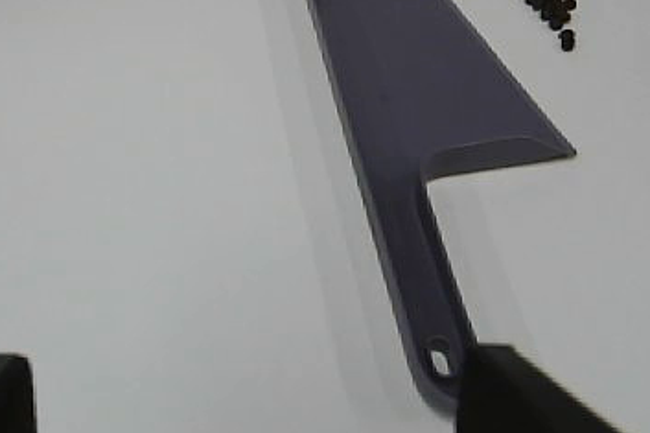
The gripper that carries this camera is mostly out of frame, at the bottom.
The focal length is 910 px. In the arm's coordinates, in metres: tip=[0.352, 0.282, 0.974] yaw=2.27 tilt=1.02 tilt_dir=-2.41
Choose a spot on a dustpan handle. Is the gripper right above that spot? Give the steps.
Dustpan handle: pixel (437, 328)
Spot straight below the gripper: below the picture
Error right in the picture: about 0.078 m
Error up in the picture: about 0.141 m
Picture right, in the arm's axes = (cos(yaw), sin(yaw)) = (cos(2.27), sin(2.27)) = (-0.644, 0.765)
Picture up, in the arm's axes = (-sin(yaw), cos(yaw)) = (-0.765, -0.644)
Move = error right * picture right + error up * picture up = 0.078 * (-0.644, 0.765) + 0.141 * (-0.765, -0.644) = (-0.158, -0.031) m
Goal = tip + move = (0.352, 0.282) + (-0.158, -0.031) = (0.194, 0.251) m
Distance to move = sqrt((-0.158)^2 + (-0.031)^2) = 0.161 m
Lined up (within 0.02 m)? 0.161 >= 0.02, so no
